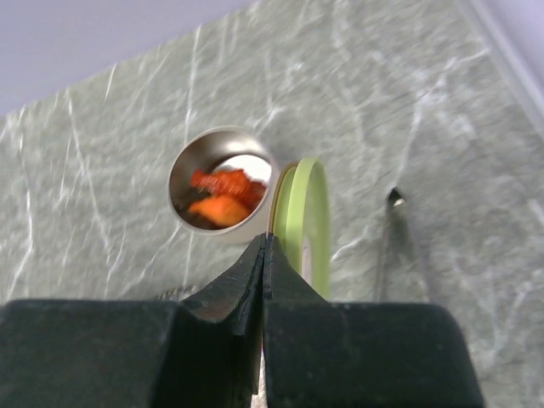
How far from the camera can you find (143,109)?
48.2 centimetres

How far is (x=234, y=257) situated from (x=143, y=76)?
0.32 m

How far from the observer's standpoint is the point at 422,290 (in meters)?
0.31

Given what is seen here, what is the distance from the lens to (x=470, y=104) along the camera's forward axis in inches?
14.03

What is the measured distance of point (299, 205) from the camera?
153 millimetres

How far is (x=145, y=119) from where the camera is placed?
474mm

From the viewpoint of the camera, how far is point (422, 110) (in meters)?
0.37

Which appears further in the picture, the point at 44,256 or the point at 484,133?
the point at 44,256

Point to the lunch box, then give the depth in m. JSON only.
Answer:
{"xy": [223, 183], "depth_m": 0.331}

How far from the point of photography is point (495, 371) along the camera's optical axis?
28.1 cm

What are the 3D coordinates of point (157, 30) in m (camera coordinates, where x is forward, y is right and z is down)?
(0.496, -0.181, -0.258)

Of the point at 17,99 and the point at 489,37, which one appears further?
the point at 17,99

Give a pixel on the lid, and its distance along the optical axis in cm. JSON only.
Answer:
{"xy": [310, 221], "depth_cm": 18.8}

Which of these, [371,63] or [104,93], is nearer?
[371,63]

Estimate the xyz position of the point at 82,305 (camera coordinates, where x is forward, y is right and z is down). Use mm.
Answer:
(34, -20, 11)

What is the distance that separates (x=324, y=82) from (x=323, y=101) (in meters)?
0.03

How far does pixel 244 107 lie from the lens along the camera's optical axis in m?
0.43

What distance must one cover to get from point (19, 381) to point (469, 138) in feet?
1.30

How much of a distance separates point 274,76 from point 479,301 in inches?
13.52
